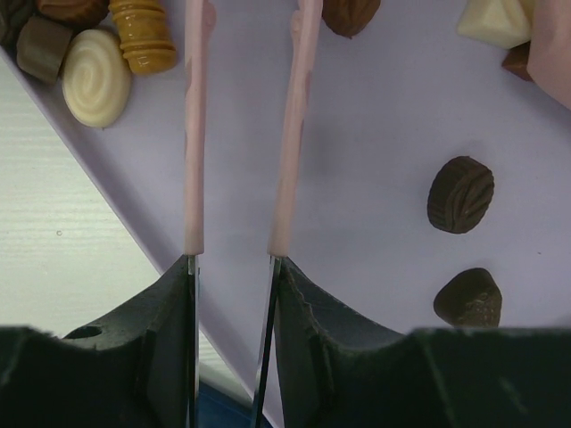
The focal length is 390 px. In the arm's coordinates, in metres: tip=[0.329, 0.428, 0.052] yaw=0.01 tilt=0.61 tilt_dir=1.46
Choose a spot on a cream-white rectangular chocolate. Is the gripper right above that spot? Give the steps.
Cream-white rectangular chocolate: pixel (493, 22)
Going straight down, the gripper lands at: (228, 228)
Gap right in the picture ≈ 0.104 m
Gap up in the picture ≈ 0.088 m
Picture right, in the arm's axes = (cos(yaw), sin(yaw)) = (cos(0.01), sin(0.01)) = (1.000, 0.010)
Picture up, in the arm's axes = (-sin(yaw), cos(yaw)) = (-0.010, 1.000)
Move = gap right · picture right + gap up · picture up = 0.104 · (1.000, 0.010) + 0.088 · (-0.010, 1.000) = (0.103, 0.089) m
Goal = tip + move = (0.329, 0.428) + (0.103, 0.089) = (0.432, 0.517) m
Distance to move = √(0.103² + 0.089²) = 0.136 m
Lined up (within 0.02 m)? 0.136 ≥ 0.02, so no
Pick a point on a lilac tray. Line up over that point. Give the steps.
Lilac tray: pixel (417, 100)
Going straight down, the gripper lands at: (228, 228)
Gap right in the picture ≈ 0.085 m
Gap up in the picture ≈ 0.059 m
Picture right, in the arm's axes = (cos(yaw), sin(yaw)) = (cos(0.01), sin(0.01)) = (1.000, 0.010)
Picture up, in the arm's axes = (-sin(yaw), cos(yaw)) = (-0.010, 1.000)
Move = gap right · picture right + gap up · picture up = 0.085 · (1.000, 0.010) + 0.059 · (-0.010, 1.000) = (0.084, 0.060) m
Goal = tip + move = (0.329, 0.428) + (0.084, 0.060) = (0.413, 0.488) m
Distance to move = √(0.084² + 0.060²) = 0.103 m
Already lined up (within 0.02 m)? 0.103 ≥ 0.02, so no
